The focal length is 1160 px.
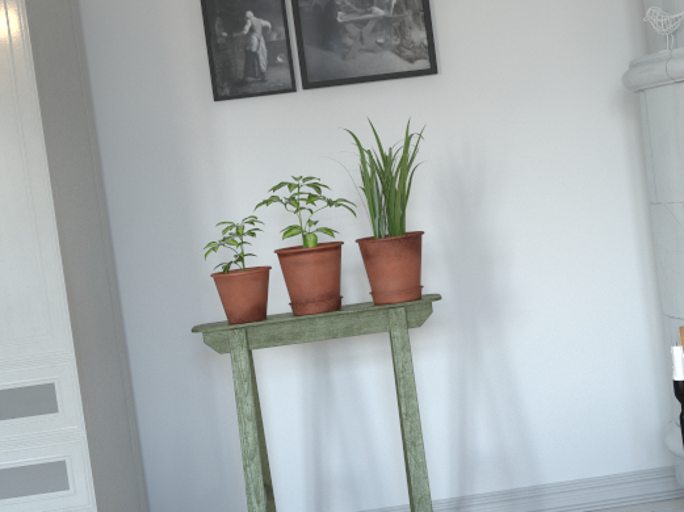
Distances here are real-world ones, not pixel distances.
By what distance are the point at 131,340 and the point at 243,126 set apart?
0.73 meters

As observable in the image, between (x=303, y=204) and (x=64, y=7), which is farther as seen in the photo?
(x=303, y=204)

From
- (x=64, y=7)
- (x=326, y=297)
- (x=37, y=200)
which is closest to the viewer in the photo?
(x=37, y=200)

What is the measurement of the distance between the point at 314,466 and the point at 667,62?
1628 millimetres

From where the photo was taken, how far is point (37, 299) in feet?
9.35

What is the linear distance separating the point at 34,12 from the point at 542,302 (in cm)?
172

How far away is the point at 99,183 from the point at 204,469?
0.93 meters

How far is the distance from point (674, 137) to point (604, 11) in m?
0.71

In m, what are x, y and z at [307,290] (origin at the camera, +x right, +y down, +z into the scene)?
(-0.09, 0.09, 3.07)

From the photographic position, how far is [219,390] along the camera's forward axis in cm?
361

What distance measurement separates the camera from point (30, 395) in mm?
2865

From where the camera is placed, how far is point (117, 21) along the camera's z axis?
354cm

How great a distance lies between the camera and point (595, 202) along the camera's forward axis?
11.8 feet

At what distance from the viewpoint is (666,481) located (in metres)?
3.62

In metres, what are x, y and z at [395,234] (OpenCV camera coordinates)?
(0.14, -0.06, 3.09)

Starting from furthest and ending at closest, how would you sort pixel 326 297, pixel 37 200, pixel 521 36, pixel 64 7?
pixel 521 36, pixel 64 7, pixel 326 297, pixel 37 200

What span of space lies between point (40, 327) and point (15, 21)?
2.39ft

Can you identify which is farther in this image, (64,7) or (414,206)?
(414,206)

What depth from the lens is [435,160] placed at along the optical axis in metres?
3.58

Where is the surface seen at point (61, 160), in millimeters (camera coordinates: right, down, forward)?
(-706, -241, 2990)

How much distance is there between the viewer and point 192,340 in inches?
142

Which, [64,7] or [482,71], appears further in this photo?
[482,71]

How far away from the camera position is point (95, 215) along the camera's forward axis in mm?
3325
